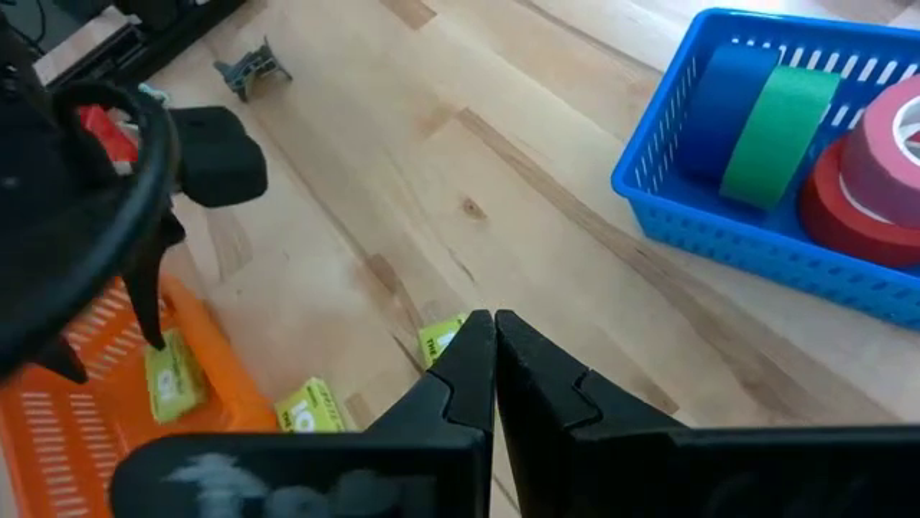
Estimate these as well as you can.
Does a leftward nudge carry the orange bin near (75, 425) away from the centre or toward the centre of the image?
away from the centre
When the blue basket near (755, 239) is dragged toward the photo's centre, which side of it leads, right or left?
left
